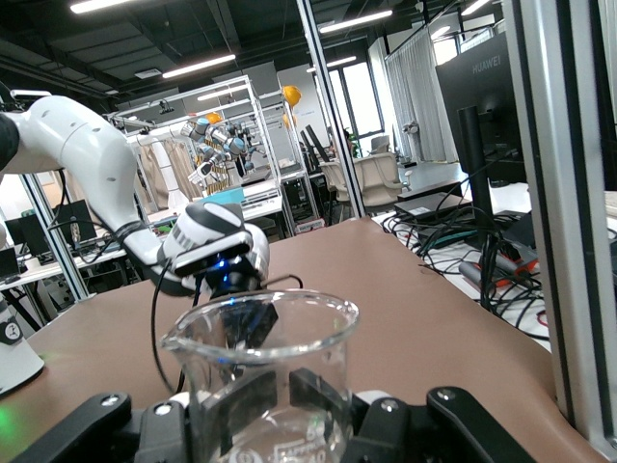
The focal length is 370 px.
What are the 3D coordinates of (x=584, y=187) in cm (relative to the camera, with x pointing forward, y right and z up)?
(28.8, 21.3, 3.5)

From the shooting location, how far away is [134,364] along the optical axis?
31.08 inches

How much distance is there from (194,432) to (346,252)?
102.7 cm

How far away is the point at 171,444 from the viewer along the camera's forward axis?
0.098 metres

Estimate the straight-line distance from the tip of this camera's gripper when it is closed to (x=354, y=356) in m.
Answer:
0.461

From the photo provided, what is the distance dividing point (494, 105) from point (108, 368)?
1.024 m

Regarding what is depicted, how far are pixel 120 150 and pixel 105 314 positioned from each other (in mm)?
824

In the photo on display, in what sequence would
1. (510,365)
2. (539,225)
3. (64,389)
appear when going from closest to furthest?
1. (539,225)
2. (510,365)
3. (64,389)

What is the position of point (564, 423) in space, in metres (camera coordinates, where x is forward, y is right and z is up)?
(0.374, 0.257, -0.193)

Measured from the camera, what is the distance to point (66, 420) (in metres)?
0.095

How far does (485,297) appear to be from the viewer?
0.636 meters

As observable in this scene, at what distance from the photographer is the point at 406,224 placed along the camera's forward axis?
3.676ft

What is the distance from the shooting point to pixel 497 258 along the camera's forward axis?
0.740m

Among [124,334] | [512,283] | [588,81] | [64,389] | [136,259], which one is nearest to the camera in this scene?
[588,81]

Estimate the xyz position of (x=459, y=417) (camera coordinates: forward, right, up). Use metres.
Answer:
(0.095, 0.038, -0.047)

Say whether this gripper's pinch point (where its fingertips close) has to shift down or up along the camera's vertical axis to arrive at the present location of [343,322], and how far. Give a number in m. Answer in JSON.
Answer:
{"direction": "up", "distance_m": 0.030}

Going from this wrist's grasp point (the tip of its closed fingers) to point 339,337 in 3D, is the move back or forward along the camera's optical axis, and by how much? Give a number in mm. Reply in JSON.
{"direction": "back", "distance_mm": 56}

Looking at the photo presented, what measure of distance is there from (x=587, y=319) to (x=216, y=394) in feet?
1.113

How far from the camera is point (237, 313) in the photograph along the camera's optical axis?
0.139 m

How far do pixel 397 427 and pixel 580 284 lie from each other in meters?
0.287

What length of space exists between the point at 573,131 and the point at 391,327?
1.466 feet

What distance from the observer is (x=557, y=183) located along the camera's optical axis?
0.944 feet

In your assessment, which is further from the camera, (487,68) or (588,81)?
(487,68)

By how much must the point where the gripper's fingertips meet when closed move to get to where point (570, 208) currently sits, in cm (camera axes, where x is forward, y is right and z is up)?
(12.8, 21.5, 7.9)

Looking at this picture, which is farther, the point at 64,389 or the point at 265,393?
the point at 64,389

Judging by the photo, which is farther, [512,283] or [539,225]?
[512,283]

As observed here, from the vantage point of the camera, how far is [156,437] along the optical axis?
99 millimetres
